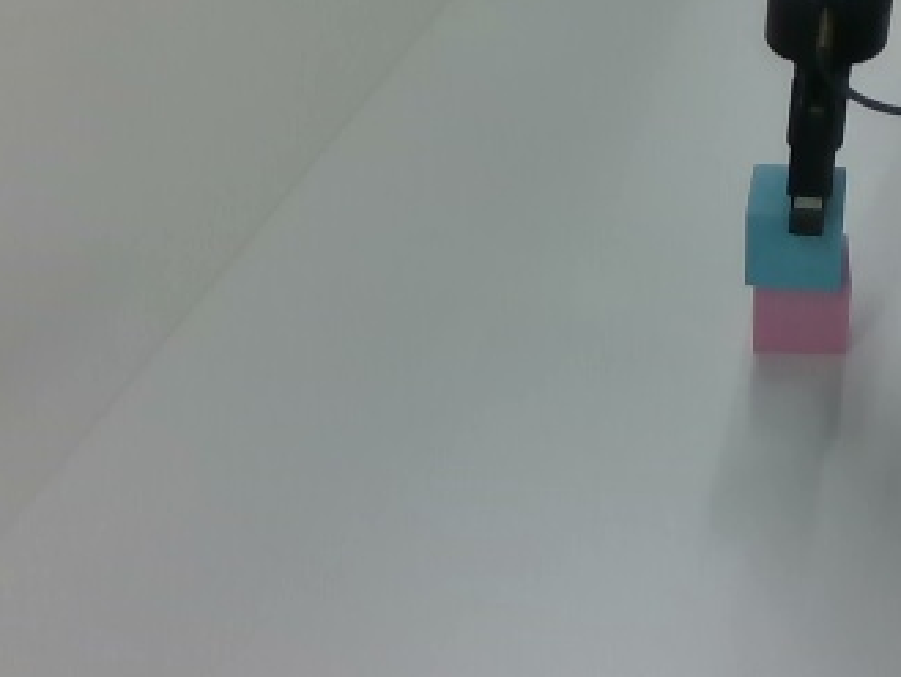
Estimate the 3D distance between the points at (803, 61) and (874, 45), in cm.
4.3
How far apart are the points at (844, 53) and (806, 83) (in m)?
0.030
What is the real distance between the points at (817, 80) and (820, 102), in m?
0.015
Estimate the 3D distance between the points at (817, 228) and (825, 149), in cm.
7.7
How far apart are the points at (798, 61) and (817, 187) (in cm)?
7.7
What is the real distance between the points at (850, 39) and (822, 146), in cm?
6.5
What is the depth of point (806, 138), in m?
0.998
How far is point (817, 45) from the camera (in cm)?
99.5
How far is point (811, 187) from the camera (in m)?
1.016
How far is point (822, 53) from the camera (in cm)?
99.7
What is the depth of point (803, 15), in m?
0.987
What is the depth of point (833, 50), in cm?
99.5
